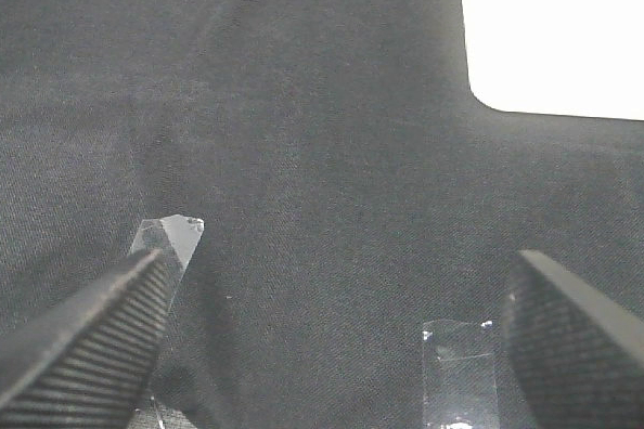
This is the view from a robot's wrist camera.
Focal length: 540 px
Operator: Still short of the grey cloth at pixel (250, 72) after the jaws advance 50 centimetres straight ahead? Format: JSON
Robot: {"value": false}
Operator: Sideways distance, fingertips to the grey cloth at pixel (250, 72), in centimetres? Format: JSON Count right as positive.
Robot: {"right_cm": -7}
